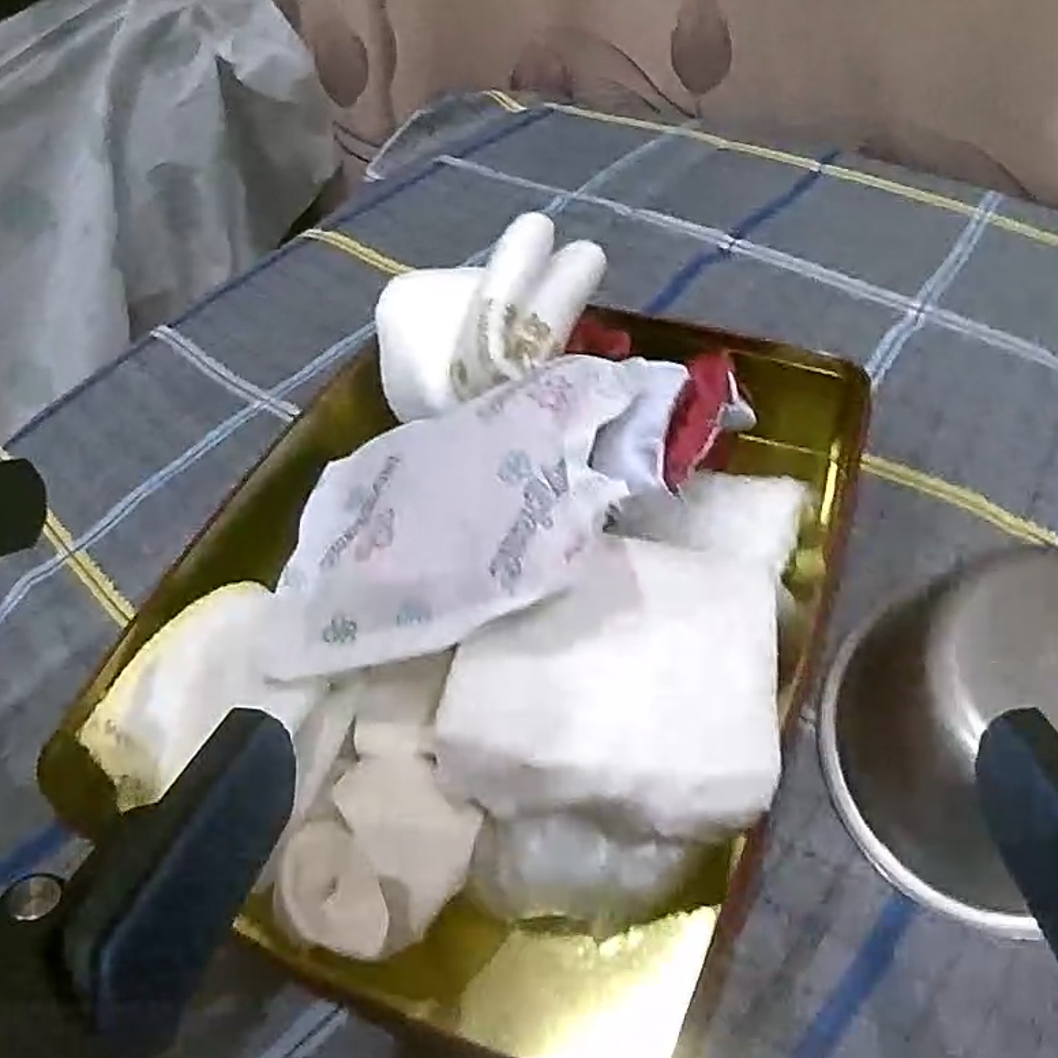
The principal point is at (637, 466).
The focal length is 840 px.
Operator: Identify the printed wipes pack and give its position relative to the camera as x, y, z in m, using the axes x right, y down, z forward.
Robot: (-0.040, 0.014, 0.180)
